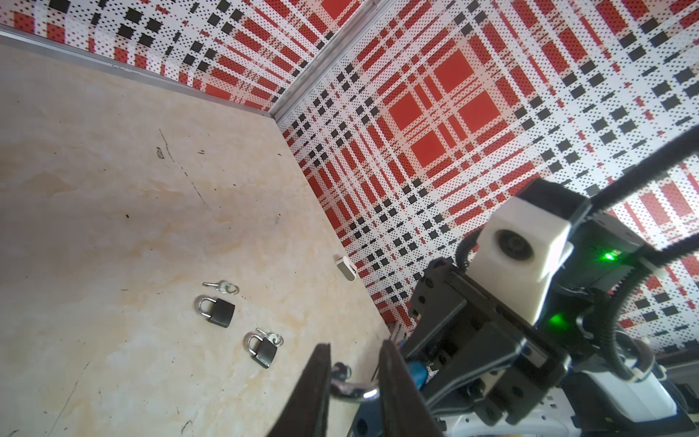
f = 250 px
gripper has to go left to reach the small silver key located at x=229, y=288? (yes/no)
yes
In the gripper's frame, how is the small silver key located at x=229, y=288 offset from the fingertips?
197 millimetres left, 187 millimetres down, 245 millimetres forward
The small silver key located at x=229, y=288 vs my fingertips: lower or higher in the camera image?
higher
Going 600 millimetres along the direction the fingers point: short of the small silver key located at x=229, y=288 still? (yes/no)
no
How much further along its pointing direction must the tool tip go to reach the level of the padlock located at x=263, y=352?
about 190 millimetres
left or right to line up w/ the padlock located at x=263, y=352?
left
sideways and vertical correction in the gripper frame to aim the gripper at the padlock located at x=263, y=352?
137 millimetres left, 256 millimetres down
